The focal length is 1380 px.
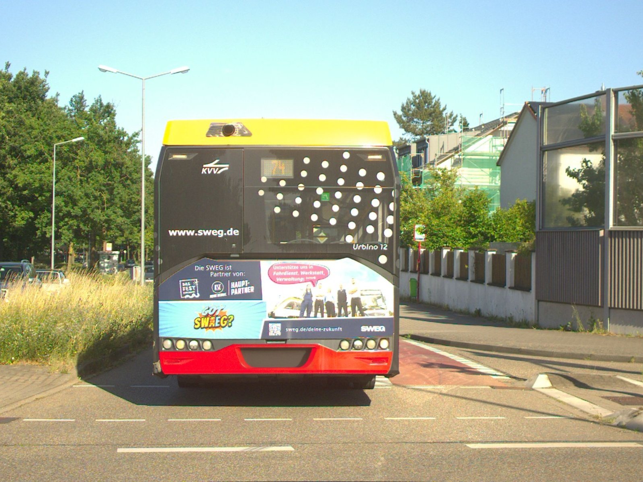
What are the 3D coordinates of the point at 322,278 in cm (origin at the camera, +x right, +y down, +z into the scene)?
(2, 38, 1375)

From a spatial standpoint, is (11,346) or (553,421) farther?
(11,346)

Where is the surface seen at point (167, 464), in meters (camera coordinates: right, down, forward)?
(-1.21, 1.75, 10.82)

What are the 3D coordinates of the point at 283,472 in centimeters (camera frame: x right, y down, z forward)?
(-29, 174, 1039)

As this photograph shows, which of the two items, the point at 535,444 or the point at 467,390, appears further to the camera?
the point at 467,390

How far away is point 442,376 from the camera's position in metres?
20.8

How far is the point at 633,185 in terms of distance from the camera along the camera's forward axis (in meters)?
30.5

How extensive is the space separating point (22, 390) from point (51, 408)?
7.20 ft

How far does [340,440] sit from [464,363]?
12.2 metres

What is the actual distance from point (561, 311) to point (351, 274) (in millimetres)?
20972

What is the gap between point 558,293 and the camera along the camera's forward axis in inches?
1335

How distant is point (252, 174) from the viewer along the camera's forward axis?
541 inches

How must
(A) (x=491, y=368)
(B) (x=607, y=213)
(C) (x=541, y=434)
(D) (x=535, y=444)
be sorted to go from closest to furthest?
(D) (x=535, y=444) < (C) (x=541, y=434) < (A) (x=491, y=368) < (B) (x=607, y=213)

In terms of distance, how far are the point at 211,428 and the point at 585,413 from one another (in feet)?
14.4

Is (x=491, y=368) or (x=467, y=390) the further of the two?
(x=491, y=368)

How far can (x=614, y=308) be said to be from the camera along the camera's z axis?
101 ft

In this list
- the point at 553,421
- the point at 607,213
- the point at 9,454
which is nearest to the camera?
the point at 9,454

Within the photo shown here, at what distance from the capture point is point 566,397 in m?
17.5

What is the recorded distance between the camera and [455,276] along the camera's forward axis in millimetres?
48742

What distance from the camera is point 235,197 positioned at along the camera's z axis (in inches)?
541

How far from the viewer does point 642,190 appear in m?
30.3

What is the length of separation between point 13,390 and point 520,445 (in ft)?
25.1

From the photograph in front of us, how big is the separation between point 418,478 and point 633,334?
69.4 ft
